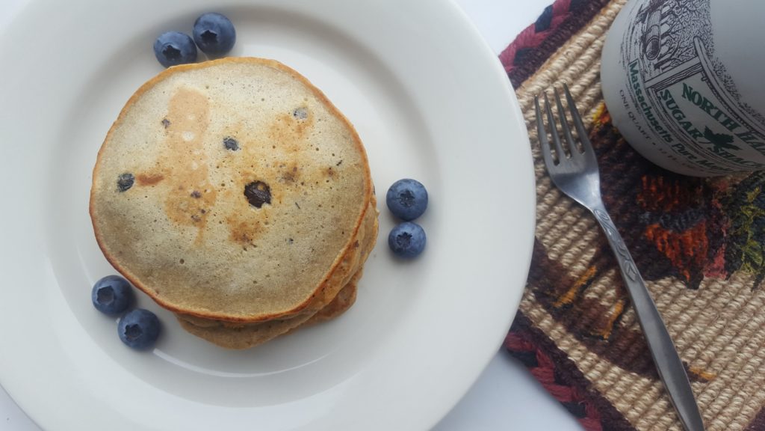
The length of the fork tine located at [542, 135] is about 0.036 metres.
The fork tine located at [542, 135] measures 0.004 metres across.
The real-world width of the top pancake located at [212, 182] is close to 0.116 metres.
